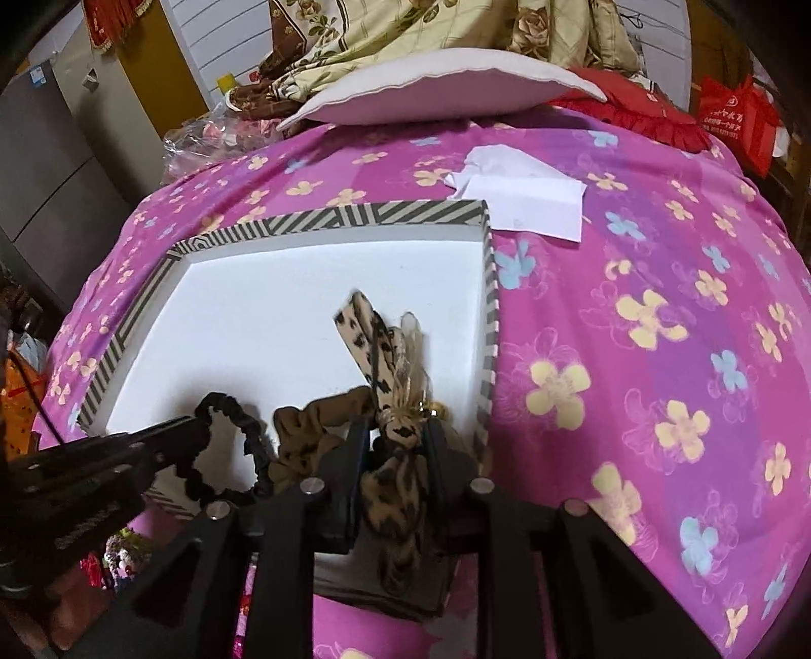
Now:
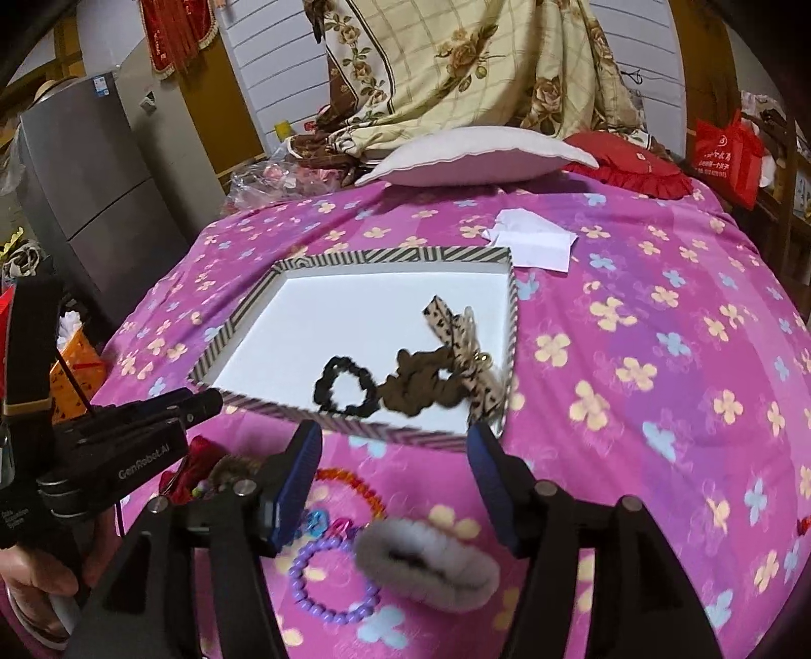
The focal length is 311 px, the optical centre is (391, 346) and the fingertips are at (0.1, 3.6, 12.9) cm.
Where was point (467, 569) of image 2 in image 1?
out of view
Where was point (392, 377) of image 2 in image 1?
[274, 451]
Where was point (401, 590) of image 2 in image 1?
out of view
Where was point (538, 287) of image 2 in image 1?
[534, 267]
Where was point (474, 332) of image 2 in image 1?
[420, 357]
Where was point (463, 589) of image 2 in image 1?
out of view
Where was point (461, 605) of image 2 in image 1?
out of view
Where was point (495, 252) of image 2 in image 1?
[461, 208]
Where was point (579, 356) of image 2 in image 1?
[602, 402]
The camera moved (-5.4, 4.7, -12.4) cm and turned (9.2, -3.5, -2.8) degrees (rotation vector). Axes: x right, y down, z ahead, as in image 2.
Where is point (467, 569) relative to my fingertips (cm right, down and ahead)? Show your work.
In image 1: out of view, so can't triangulate
Depth by eye: about 12.9 cm
Right of the camera: about 4.0 cm
Down from the camera: about 11.7 cm
Offset = (right, down, depth) - fingertips = (4.0, 11.7, 12.9) - (0.1, 3.6, 12.9) = (3.9, 8.1, 0.0) cm
Between the fingers? no
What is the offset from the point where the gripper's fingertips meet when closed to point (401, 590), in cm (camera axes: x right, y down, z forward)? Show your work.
In image 1: out of view, so can't triangulate
Depth by eye: about 12.9 cm
Right of the camera: about 0.6 cm
Down from the camera: about 13.1 cm
Offset = (right, down, depth) - fingertips = (0.6, 13.1, 12.9) - (0.1, 3.6, 12.9) = (0.5, 9.5, 0.0) cm
Between the fingers? no
